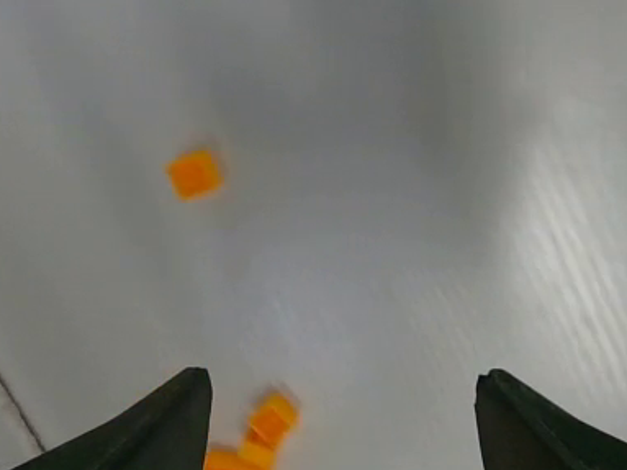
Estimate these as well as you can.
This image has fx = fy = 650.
**Find the distance between the point at <58, 81> and the camera.**
27.3 centimeters

**From the camera, how far is the point at <555, 329>?**
25.0 centimeters

**what depth is the point at <287, 112> at**
25.5 centimeters

**What depth does the camera see the point at <372, 9> at?**
23.9 centimeters

